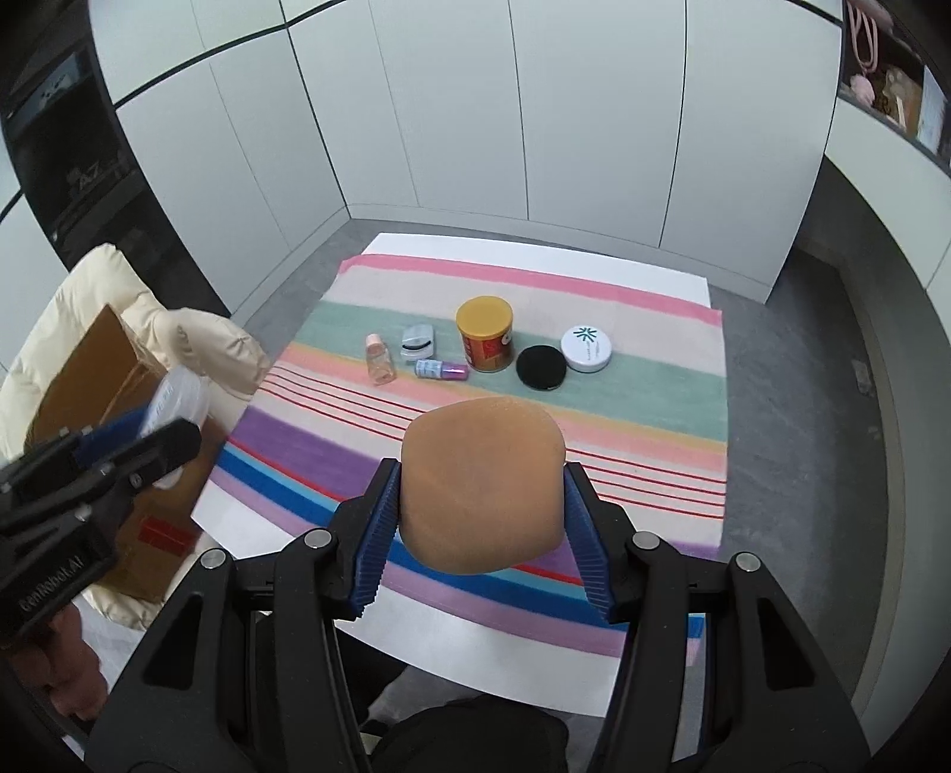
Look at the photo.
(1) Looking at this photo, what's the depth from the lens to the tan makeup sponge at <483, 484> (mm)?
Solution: 109 mm
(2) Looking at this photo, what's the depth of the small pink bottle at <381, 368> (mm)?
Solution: 409 mm
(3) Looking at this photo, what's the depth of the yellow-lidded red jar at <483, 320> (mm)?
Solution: 360 mm
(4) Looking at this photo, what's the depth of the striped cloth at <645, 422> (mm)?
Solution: 338 mm
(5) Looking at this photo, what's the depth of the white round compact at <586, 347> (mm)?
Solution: 382 mm
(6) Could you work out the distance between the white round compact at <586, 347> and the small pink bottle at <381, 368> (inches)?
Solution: 9.0 in
